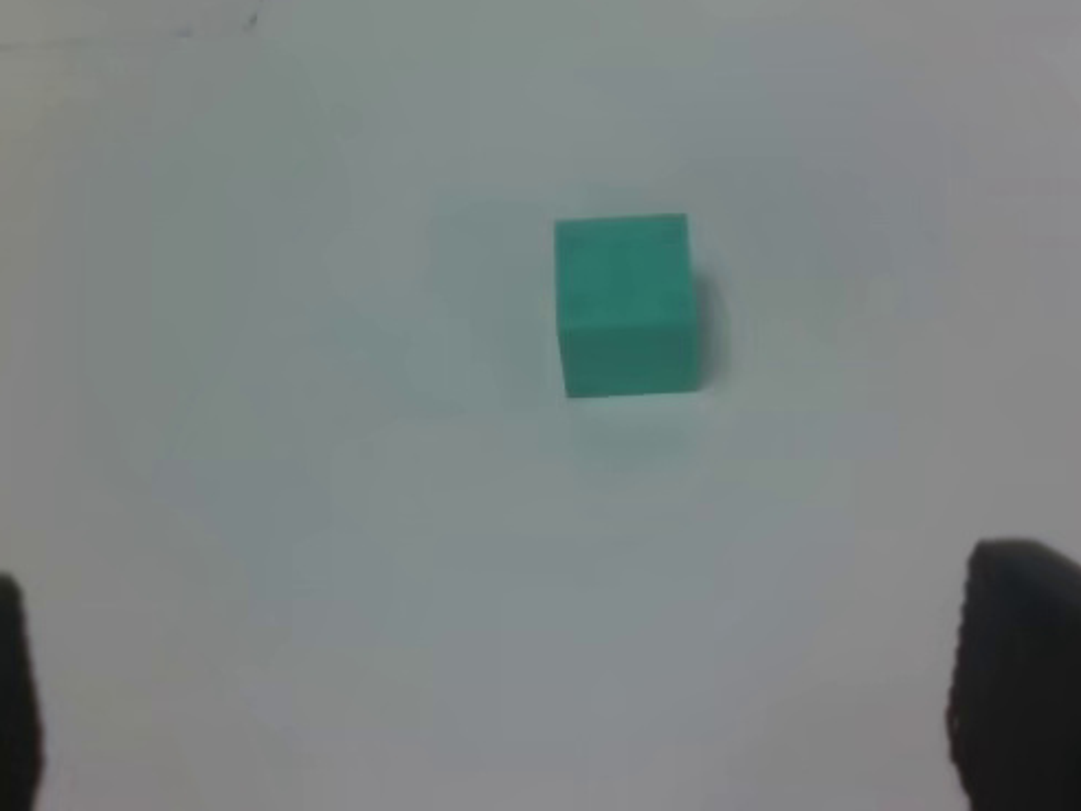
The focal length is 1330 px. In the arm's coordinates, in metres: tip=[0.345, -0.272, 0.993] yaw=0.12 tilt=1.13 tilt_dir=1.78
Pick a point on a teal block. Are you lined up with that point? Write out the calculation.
Teal block: at (625, 304)
Going straight down, the gripper lands: below the picture
Gap right in the picture ≈ 0.026 m
Gap up in the picture ≈ 0.198 m
Picture right, in the arm's axes = (cos(yaw), sin(yaw)) = (cos(0.12), sin(0.12)) = (0.993, 0.120)
Picture up, in the arm's axes = (-sin(yaw), cos(yaw)) = (-0.120, 0.993)
Move = gap right · picture right + gap up · picture up = 0.026 · (0.993, 0.120) + 0.198 · (-0.120, 0.993) = (0.002, 0.200) m
New position = tip + move = (0.345, -0.272) + (0.002, 0.200) = (0.347, -0.072) m
Length of the move = √(0.002² + 0.200²) = 0.200 m
Lined up (within 0.02 m)? 0.200 ≥ 0.02, so no
